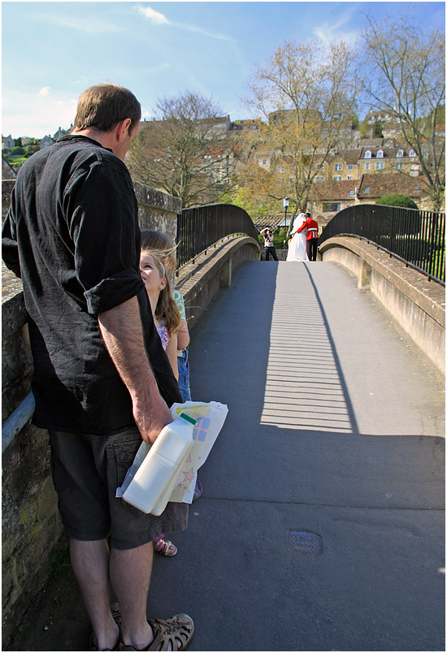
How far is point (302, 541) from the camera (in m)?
2.710
